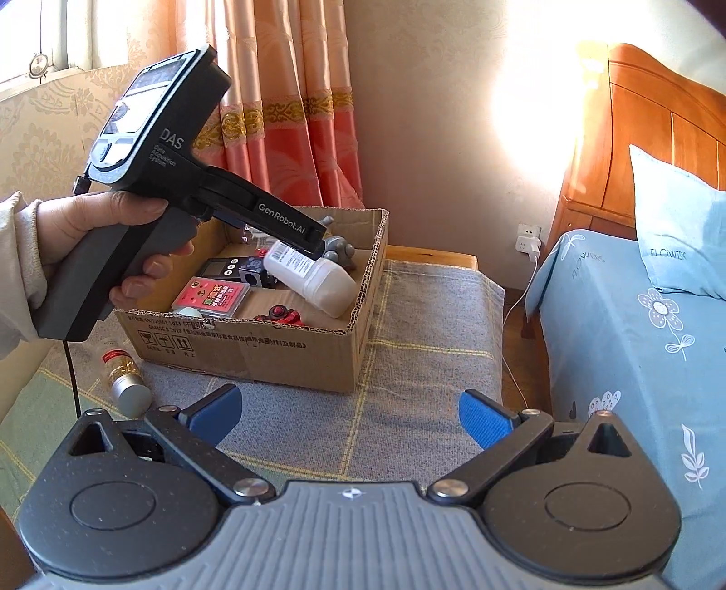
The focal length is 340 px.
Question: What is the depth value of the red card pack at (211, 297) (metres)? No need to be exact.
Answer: 0.37 m

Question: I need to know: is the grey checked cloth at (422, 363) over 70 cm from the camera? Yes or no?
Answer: no

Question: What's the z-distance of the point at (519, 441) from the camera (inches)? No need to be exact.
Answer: 3 in

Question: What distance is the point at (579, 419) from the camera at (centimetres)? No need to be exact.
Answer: 57 cm

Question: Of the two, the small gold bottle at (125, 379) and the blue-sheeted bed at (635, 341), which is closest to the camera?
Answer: the small gold bottle

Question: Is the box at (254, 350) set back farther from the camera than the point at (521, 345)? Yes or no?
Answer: no

